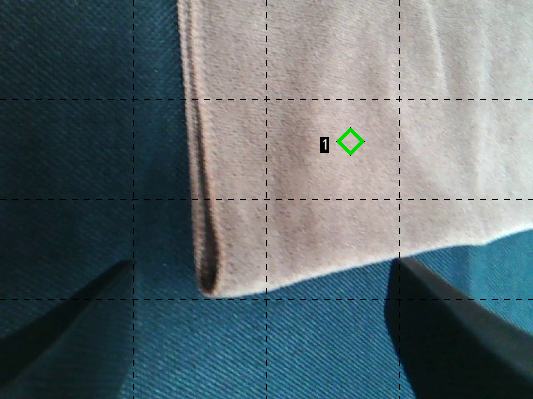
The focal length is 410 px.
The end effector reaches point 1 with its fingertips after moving 4.1 centimeters right, 2.2 centimeters up and 8.3 centimeters forward.
